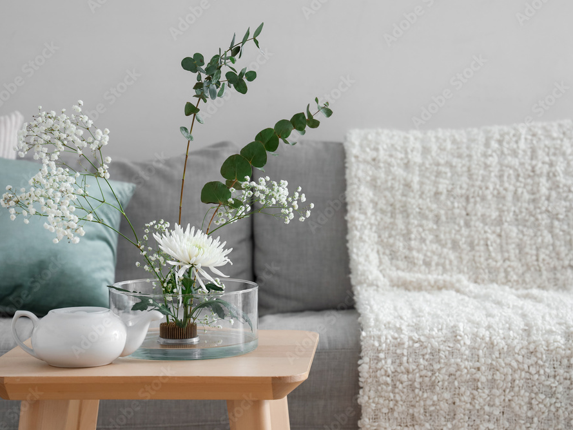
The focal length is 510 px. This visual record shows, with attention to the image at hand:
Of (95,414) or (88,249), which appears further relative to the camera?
(88,249)

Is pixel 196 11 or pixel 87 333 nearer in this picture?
pixel 87 333

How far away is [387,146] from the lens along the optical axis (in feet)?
4.85

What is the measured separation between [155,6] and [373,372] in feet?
4.56

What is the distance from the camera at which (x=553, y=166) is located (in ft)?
4.63

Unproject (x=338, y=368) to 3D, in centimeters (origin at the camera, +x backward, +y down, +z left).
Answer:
(-105, 31, -11)

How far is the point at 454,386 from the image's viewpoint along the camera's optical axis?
3.28ft

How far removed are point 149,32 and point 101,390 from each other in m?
1.42

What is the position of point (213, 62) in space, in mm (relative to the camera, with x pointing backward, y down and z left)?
(-720, -215, 104)

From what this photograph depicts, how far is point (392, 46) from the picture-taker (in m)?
1.74

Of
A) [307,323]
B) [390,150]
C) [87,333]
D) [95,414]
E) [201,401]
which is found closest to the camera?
[87,333]

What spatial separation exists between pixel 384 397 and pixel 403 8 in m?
1.29

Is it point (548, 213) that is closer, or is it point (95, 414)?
point (95, 414)

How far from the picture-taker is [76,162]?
148cm

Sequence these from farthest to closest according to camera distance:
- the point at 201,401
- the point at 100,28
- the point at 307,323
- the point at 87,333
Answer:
1. the point at 100,28
2. the point at 307,323
3. the point at 201,401
4. the point at 87,333

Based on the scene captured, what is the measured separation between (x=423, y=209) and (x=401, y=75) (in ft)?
1.83

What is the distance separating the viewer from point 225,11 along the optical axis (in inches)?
68.1

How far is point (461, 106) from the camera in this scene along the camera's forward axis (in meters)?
1.75

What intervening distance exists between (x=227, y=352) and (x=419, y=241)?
2.79 ft

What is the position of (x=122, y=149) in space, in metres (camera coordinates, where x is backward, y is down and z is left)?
(-1.76, -0.23, 0.57)

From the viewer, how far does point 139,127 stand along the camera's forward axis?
1756 millimetres

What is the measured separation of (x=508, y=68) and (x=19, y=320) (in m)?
1.65

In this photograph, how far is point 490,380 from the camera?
3.27 feet
